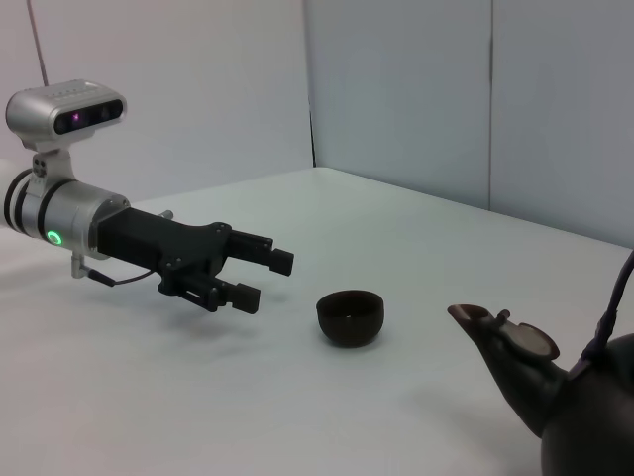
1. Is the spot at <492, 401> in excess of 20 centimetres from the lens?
Yep
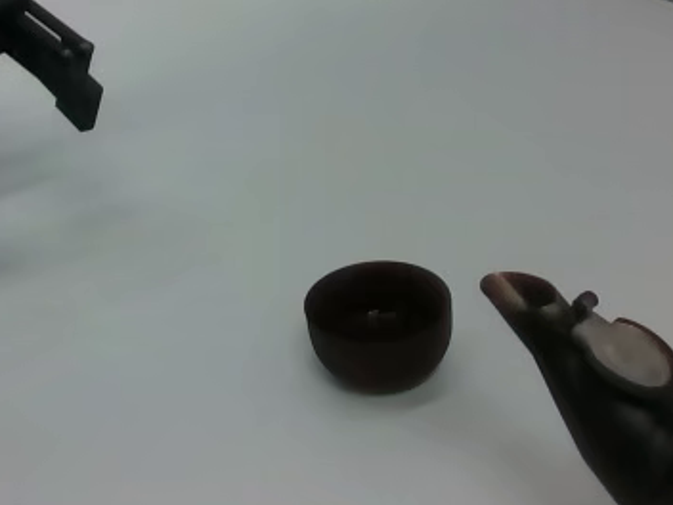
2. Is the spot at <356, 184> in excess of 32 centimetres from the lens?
Yep
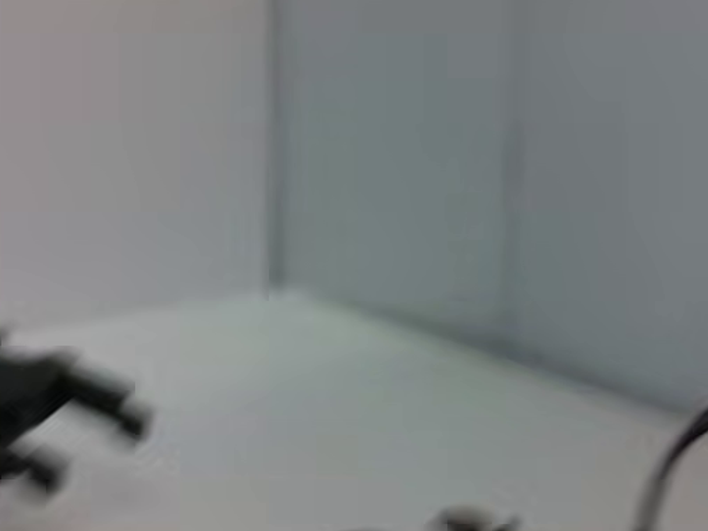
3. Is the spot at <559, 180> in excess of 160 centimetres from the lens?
Nope
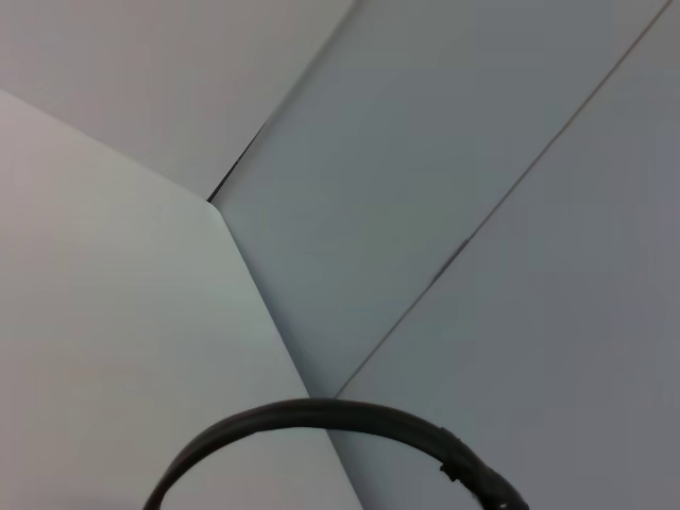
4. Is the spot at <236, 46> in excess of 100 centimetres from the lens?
Nope
